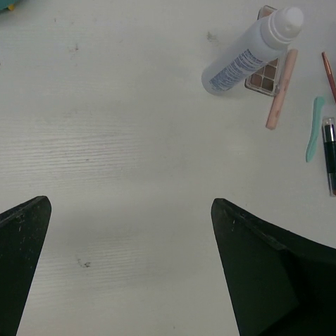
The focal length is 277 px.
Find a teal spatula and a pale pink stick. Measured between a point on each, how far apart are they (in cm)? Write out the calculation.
Teal spatula: at (315, 128), depth ≈ 41.9 cm
Pale pink stick: at (281, 89), depth ≈ 40.3 cm
Difference across the image ≈ 8.1 cm
Depth difference = 41.9 - 40.3 = 1.6 cm
Total distance = sqrt(difference across the image^2 + depth difference^2) = sqrt(8.1^2 + 1.6^2) = 8.3 cm
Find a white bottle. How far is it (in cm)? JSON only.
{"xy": [249, 51], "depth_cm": 28.2}
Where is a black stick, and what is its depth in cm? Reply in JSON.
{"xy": [332, 156], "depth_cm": 41.4}
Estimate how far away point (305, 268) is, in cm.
6.5
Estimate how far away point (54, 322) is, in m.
0.330
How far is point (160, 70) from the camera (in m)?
0.375
